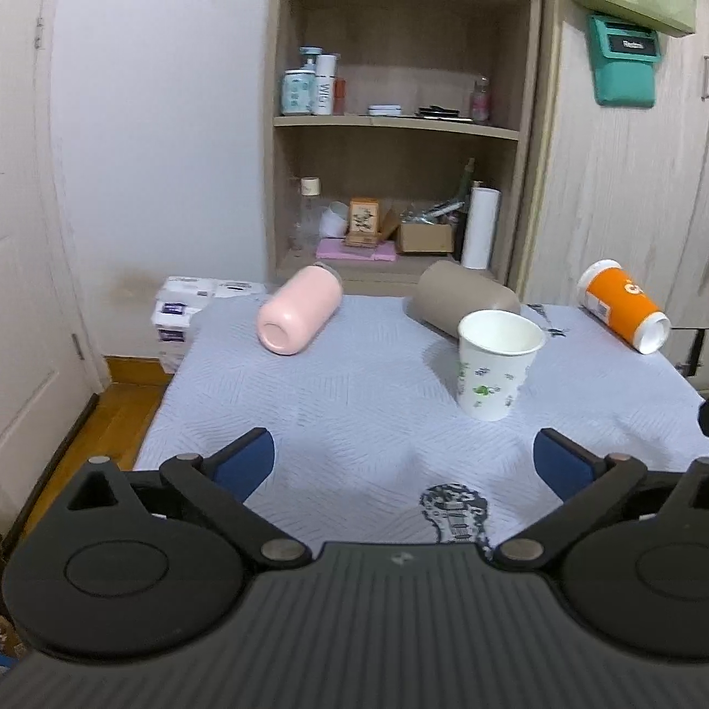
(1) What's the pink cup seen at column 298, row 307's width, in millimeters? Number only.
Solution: 62
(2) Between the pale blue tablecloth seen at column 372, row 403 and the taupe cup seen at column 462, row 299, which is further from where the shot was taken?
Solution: taupe cup
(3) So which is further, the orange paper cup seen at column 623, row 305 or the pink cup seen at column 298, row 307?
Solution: orange paper cup
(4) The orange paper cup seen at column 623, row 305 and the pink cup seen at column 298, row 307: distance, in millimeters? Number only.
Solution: 402
